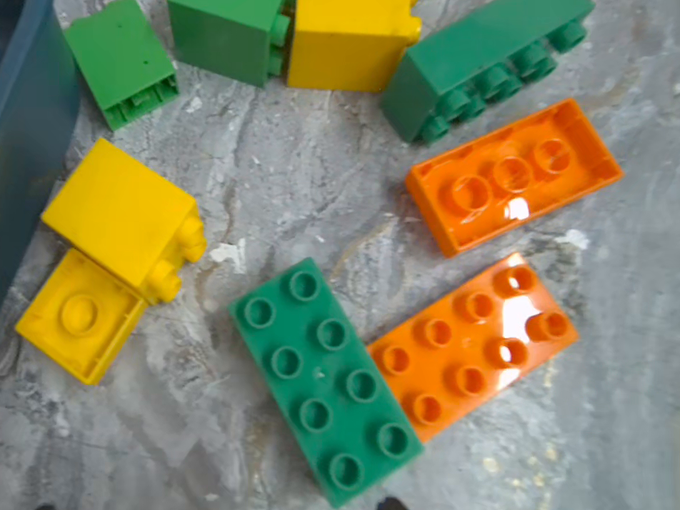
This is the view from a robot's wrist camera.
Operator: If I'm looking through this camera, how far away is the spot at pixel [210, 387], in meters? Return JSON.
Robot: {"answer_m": 0.160}
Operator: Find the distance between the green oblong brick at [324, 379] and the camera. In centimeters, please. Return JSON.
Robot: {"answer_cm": 15.2}
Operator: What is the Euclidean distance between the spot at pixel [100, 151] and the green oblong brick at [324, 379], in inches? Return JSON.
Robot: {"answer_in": 3.9}
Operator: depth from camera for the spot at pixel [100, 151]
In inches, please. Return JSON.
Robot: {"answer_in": 5.6}
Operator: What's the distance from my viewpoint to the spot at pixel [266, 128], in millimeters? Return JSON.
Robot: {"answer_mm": 189}
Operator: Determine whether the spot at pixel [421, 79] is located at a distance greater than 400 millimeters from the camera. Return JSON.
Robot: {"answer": false}
